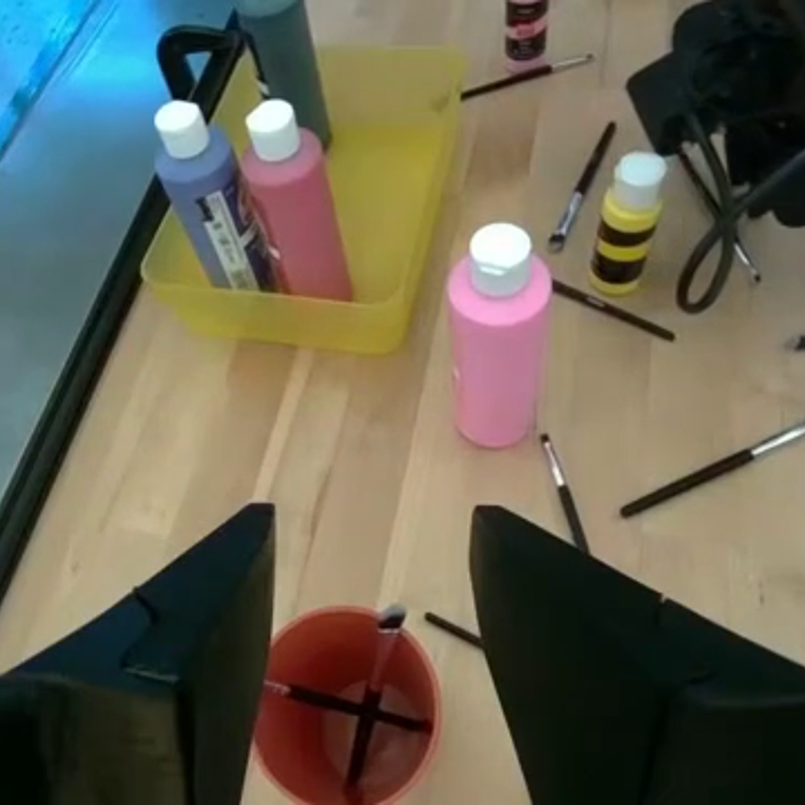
> If the arm must approach the purple bottle at (195, 164) from the side without crossing over the red cup in the image, should it come from the left or right?
left
> Is the claim 'the purple bottle at (195, 164) is not on the left side of the photo' correct?
no
